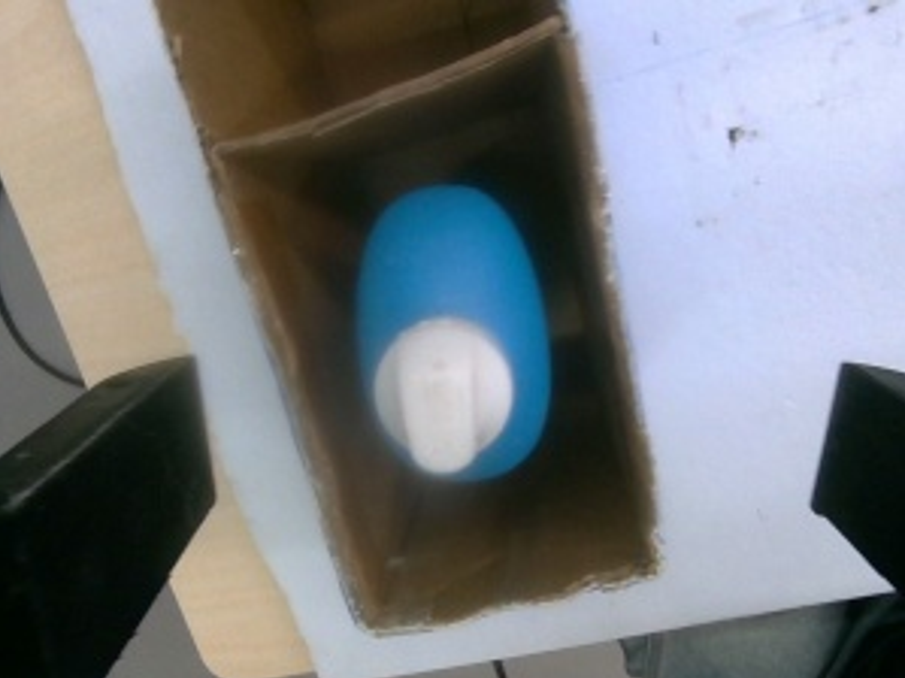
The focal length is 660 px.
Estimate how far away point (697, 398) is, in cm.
34.2
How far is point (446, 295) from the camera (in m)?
0.165
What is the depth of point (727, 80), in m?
0.302
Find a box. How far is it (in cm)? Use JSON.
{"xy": [334, 122], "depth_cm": 16.9}
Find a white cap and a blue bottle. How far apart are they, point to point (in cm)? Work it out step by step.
White cap: at (443, 379), depth: about 14.4 cm
Blue bottle: at (452, 322), depth: about 15.4 cm
Offset across the image: about 1.3 cm
Depth offset = 15.4 - 14.4 = 1.0 cm
Total distance = sqrt(offset across the image^2 + depth offset^2) = sqrt(1.3^2 + 1.0^2) = 1.6 cm
